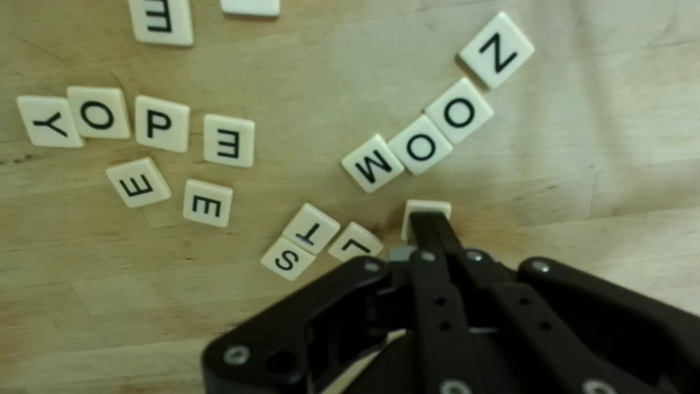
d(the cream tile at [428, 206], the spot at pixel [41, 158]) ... 15.7 cm
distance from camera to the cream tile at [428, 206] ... 16.9 cm
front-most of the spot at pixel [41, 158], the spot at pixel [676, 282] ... The spot at pixel [41, 158]
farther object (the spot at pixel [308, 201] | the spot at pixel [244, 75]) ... The spot at pixel [308, 201]
